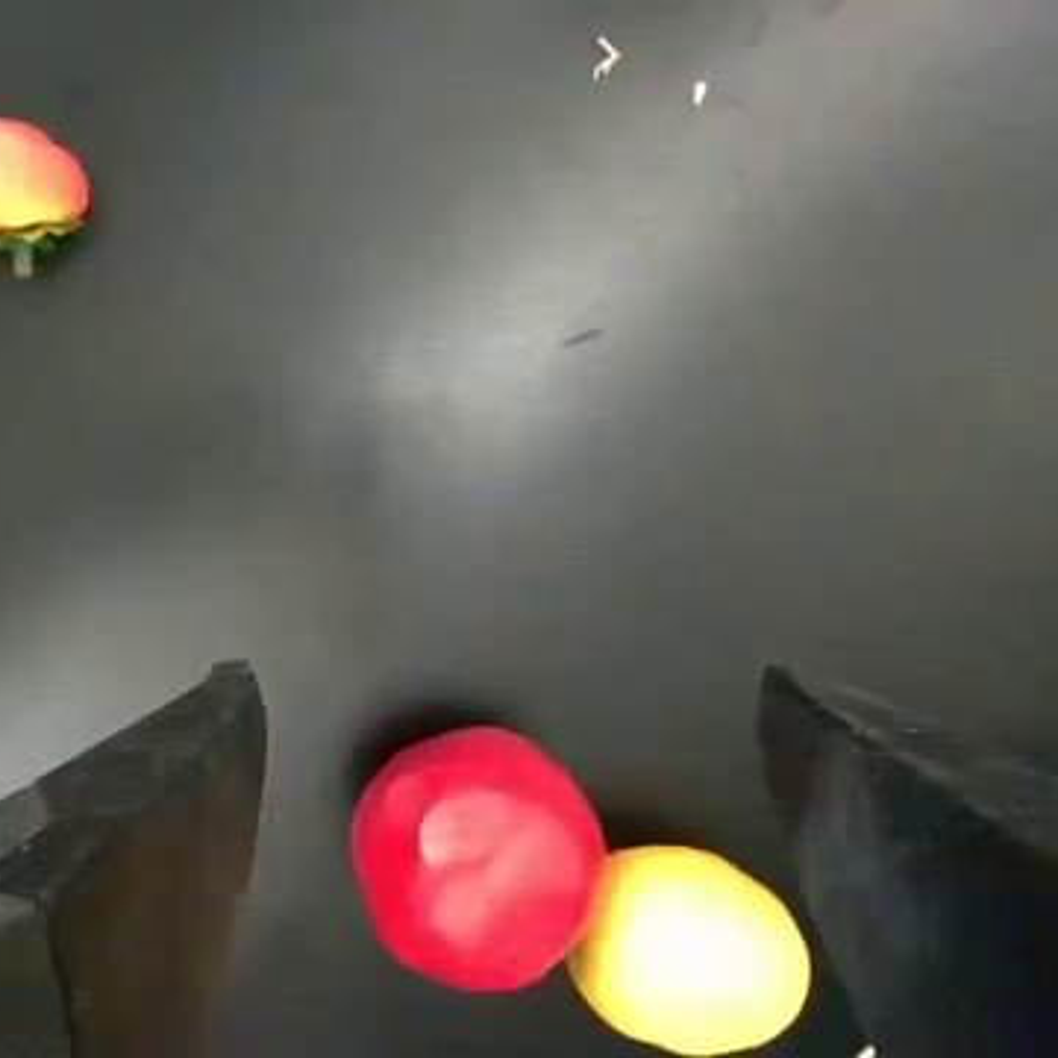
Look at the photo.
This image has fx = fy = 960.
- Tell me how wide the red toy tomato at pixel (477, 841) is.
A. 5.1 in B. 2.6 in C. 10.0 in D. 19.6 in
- B
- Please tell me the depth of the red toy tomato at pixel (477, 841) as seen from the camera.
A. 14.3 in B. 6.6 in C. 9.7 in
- C
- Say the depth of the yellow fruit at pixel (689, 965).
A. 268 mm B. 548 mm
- A
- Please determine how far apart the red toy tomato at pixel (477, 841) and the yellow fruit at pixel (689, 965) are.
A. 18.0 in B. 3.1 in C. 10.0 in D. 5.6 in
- B
